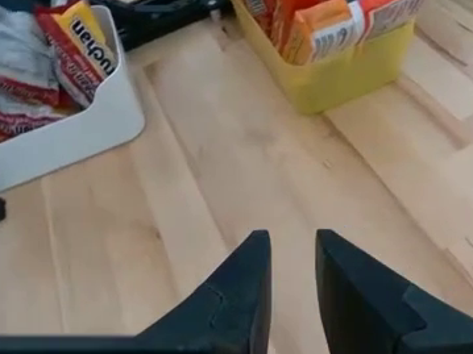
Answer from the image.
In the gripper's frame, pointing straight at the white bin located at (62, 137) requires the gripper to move down.
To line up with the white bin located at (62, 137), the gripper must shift left.
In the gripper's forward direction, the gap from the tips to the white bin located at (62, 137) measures 293 mm.
